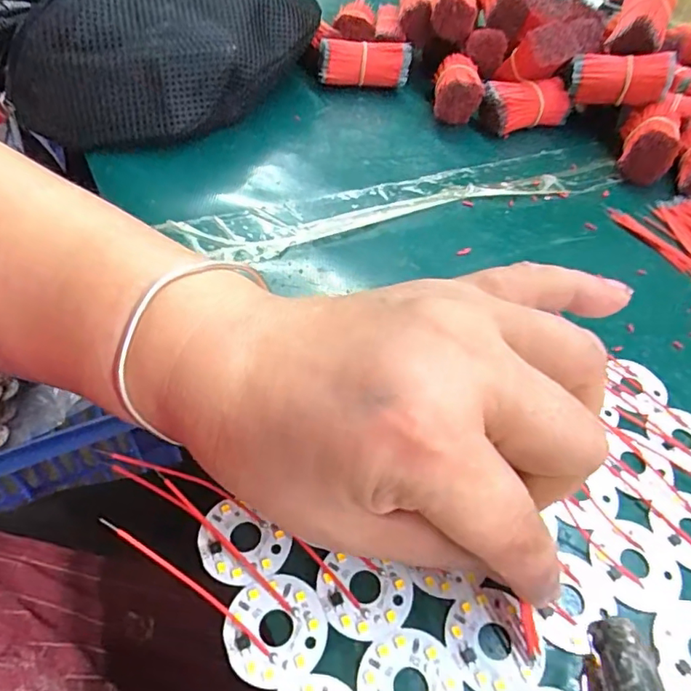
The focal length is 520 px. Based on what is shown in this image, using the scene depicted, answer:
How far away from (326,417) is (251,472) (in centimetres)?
3.1

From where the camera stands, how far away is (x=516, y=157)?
394 millimetres

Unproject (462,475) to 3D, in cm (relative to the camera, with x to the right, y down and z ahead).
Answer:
(2.9, 3.2, 12.9)

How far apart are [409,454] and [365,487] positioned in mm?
16

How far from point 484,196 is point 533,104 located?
4.39 inches

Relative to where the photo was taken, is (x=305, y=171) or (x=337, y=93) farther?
(x=337, y=93)

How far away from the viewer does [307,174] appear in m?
0.361

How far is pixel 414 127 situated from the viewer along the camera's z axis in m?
0.414

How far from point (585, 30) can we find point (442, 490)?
1.442ft

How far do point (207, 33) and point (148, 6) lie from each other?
0.042 meters

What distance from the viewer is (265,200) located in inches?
13.21

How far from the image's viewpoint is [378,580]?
17.7 centimetres

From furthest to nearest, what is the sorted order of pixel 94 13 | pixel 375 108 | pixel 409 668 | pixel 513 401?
pixel 375 108 > pixel 94 13 > pixel 409 668 > pixel 513 401

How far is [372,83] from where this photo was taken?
0.454 m

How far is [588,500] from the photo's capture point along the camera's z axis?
203 mm

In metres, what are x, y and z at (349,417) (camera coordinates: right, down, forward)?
(0.001, 0.018, 0.130)

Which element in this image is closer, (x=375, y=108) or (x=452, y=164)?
(x=452, y=164)

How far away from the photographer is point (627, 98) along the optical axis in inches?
15.90

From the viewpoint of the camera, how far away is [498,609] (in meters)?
0.174

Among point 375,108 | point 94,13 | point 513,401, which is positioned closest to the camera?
point 513,401

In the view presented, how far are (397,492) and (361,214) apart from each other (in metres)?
0.228

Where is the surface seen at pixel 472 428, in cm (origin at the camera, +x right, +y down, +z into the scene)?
(3.2, 2.1, 13.1)

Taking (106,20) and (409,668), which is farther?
(106,20)
